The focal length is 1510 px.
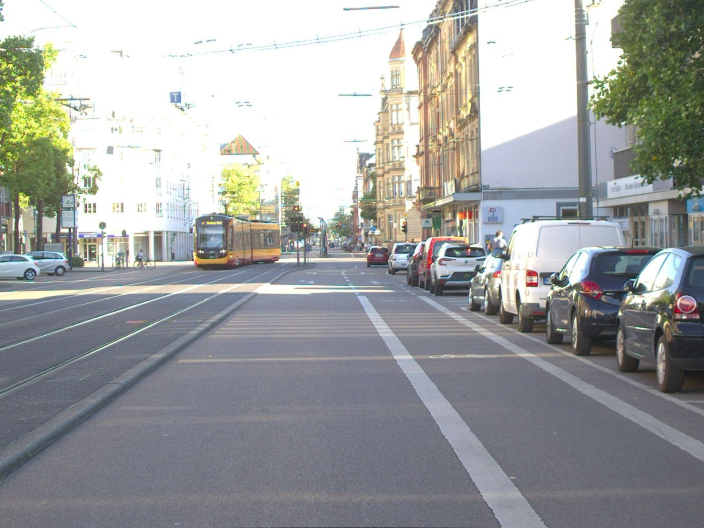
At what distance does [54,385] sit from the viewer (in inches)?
650

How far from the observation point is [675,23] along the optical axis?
29.2 m

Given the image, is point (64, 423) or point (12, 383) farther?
point (12, 383)

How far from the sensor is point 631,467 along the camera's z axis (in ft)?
34.8

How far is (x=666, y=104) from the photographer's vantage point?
31.7m

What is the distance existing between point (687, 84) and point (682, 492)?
24913 millimetres

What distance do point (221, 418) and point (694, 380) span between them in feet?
15.6

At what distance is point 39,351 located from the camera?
21439mm

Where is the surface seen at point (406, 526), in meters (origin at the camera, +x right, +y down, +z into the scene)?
(0.31, 1.47, 8.52)

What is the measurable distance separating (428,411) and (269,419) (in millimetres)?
1548

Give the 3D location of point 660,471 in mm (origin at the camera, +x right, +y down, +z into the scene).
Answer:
(2163, 1441, 10574)

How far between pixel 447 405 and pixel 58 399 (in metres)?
3.83

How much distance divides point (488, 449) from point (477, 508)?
8.03 feet

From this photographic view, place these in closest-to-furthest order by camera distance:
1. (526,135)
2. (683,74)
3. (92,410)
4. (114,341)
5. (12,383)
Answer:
(92,410), (12,383), (114,341), (683,74), (526,135)

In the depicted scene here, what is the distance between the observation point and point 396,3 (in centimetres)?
4338

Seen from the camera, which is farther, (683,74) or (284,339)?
(683,74)

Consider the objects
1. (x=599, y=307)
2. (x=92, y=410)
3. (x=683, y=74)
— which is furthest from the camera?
(x=683, y=74)

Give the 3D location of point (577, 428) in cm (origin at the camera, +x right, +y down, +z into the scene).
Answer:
(192, 139, 1285)

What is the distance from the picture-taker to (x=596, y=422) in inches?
520

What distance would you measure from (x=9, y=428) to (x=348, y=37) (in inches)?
1271

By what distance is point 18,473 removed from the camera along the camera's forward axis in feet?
33.2

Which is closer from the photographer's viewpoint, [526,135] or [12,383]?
[12,383]

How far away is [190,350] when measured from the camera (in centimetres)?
2099
